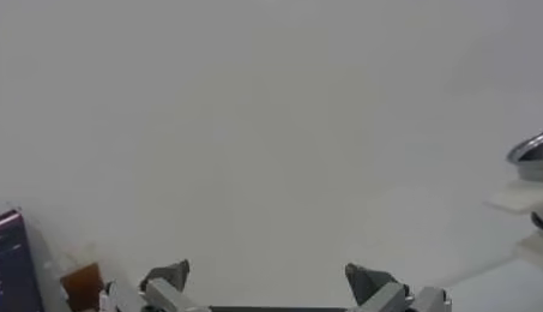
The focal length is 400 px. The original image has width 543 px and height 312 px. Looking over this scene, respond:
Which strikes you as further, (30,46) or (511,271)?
(30,46)

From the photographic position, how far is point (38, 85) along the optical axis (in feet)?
2.542

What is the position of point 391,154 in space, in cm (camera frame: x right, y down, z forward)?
(21.2, -0.2, 71.3)

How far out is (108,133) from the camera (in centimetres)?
76.4

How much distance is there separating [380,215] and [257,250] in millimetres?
237

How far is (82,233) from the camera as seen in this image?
780mm

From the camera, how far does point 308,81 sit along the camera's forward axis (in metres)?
0.722

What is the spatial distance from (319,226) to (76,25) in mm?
608

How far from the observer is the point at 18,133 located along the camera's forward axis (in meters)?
0.784

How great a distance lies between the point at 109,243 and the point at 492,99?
2.494 ft

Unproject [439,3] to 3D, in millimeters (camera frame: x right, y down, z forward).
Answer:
(287, -261, 699)

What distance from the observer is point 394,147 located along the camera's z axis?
28.03 inches

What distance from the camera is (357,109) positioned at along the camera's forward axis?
2.349ft

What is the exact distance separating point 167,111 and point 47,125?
256 mm

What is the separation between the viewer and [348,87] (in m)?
0.716

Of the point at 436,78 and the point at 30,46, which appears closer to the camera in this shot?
the point at 436,78

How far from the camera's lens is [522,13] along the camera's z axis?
0.689 metres

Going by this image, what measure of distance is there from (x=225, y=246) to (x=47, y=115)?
0.446 meters

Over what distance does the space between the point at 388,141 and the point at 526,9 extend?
1.025 feet

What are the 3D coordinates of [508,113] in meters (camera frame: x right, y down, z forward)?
(0.406, -0.072, 0.693)

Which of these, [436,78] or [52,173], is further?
[52,173]
